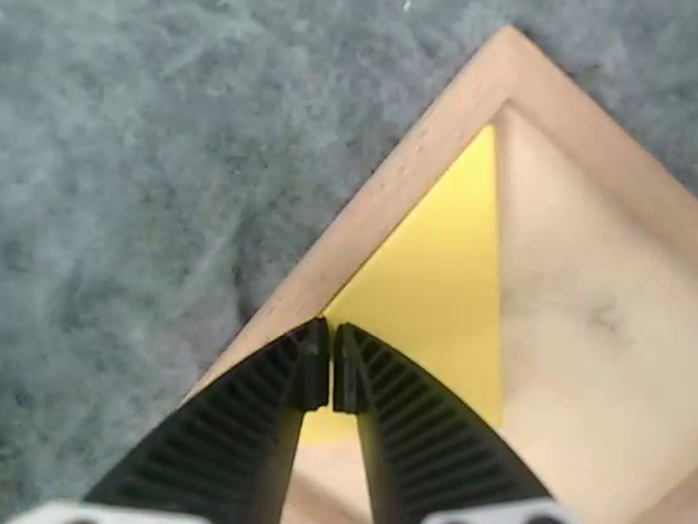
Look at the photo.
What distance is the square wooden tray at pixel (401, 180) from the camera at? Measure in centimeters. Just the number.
12.8
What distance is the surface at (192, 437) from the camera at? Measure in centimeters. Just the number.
9.2
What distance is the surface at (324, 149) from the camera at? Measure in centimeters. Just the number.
12.7
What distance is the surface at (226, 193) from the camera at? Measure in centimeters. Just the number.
13.4
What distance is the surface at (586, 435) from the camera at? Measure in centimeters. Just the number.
15.4
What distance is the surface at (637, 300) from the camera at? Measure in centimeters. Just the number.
14.0
